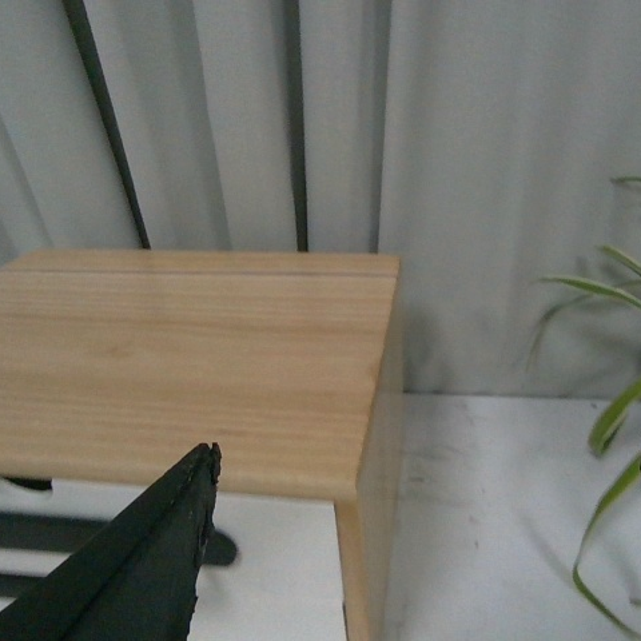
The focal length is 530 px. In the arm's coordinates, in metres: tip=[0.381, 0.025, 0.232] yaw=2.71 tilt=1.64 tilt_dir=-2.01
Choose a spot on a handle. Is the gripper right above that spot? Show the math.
Handle: pixel (22, 529)
Spot straight below the gripper: below the picture
Offset right in the picture ≈ -0.191 m
Offset up in the picture ≈ 0.117 m
Picture right, in the arm's axes = (cos(yaw), sin(yaw)) = (cos(2.71), sin(2.71)) = (-0.908, 0.418)
Picture up, in the arm's axes = (-sin(yaw), cos(yaw)) = (-0.418, -0.908)
Move = offset right × picture right + offset up × picture up = -0.191 × (-0.908, 0.418) + 0.117 × (-0.418, -0.908) = (0.125, -0.186) m
Goal = tip + move = (0.381, 0.025) + (0.125, -0.186) = (0.506, -0.161) m
Distance to move = √(0.125² + (-0.186)²) = 0.224 m
Lined up (within 0.02 m)? 0.224 ≥ 0.02, so no
